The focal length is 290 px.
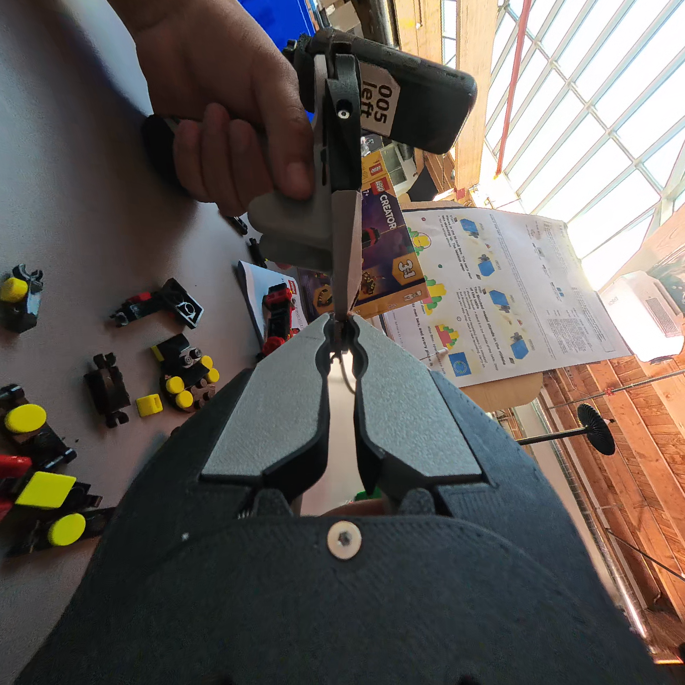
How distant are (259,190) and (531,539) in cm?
19.3

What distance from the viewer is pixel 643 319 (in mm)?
2394

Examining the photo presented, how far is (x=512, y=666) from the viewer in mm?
38

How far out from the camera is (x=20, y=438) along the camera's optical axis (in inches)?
3.28

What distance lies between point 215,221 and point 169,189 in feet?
0.136

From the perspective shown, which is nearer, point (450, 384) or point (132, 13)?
point (450, 384)

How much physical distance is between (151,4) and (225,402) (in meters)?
0.214

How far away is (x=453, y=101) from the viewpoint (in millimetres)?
181

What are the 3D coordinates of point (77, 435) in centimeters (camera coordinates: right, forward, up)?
(-9.1, 9.8, -3.2)

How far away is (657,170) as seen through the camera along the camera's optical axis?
4.239 meters

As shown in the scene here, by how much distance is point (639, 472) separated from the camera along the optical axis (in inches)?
175.00

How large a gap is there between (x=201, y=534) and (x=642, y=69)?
254.25 inches

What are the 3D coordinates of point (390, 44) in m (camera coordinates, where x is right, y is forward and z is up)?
(0.705, 4.253, 4.405)

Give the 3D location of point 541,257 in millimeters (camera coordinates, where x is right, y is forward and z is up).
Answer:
(346, 500, 147)

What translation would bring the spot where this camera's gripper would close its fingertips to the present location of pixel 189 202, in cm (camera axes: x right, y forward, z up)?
(-10.3, 4.2, 8.0)

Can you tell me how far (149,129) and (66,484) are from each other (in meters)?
0.194

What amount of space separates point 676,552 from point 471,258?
6.814 m

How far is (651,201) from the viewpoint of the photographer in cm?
447.3

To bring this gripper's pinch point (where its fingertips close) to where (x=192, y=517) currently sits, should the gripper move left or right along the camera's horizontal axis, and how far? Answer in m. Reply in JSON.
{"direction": "left", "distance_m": 0.029}

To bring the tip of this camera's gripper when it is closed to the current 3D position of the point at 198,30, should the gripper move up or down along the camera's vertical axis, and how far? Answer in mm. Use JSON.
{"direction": "up", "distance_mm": 149}

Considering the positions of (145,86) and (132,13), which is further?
(145,86)

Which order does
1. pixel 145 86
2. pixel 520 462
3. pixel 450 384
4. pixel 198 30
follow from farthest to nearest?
pixel 145 86
pixel 198 30
pixel 450 384
pixel 520 462

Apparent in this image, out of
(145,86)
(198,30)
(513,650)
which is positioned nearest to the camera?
(513,650)

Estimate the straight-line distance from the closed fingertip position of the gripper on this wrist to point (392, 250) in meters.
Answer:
0.198

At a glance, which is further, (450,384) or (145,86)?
(145,86)

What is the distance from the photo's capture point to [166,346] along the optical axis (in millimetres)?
135

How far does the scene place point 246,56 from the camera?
149mm
